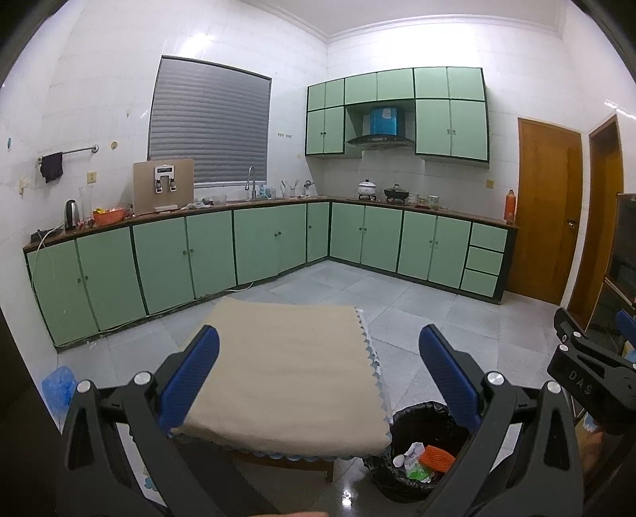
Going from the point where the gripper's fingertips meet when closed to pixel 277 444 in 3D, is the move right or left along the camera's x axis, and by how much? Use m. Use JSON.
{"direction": "left", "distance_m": 0.082}

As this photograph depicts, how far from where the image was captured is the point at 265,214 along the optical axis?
7.210 feet

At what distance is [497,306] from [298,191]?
2747 millimetres

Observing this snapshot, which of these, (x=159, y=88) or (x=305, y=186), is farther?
(x=305, y=186)

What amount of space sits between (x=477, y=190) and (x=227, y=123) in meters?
2.831

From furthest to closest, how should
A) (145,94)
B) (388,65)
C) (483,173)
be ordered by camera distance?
(388,65) > (483,173) > (145,94)

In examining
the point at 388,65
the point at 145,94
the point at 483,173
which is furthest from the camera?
the point at 388,65

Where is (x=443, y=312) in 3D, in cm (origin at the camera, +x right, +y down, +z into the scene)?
(104.3, 43.8, 185.6)

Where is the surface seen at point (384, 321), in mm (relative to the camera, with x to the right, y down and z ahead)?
(485, 453, 1755)

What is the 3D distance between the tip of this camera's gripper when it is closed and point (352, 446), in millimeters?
411

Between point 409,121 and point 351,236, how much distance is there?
1.632 m

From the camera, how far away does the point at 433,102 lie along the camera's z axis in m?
1.953

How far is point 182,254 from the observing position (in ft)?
5.386

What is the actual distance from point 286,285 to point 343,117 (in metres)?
2.136

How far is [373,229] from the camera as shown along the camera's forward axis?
2658 millimetres

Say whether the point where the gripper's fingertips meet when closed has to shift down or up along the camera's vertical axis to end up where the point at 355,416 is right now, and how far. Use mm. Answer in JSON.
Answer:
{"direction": "down", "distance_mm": 294}

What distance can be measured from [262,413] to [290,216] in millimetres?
2175

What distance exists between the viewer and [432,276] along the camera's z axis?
2.332 metres

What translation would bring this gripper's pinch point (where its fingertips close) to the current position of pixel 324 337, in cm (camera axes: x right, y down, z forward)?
(1.3, 19.9, 59.3)

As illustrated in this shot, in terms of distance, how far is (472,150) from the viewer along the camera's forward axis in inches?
73.35

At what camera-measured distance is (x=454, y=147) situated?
196.4 centimetres

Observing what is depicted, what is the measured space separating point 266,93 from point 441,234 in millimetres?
2563

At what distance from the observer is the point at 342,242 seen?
2965 mm

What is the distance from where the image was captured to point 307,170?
10.671 ft

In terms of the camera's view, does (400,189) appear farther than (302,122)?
No

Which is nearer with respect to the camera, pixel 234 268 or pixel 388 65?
pixel 234 268

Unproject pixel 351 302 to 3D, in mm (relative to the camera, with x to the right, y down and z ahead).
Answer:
(268, 350, 2045)
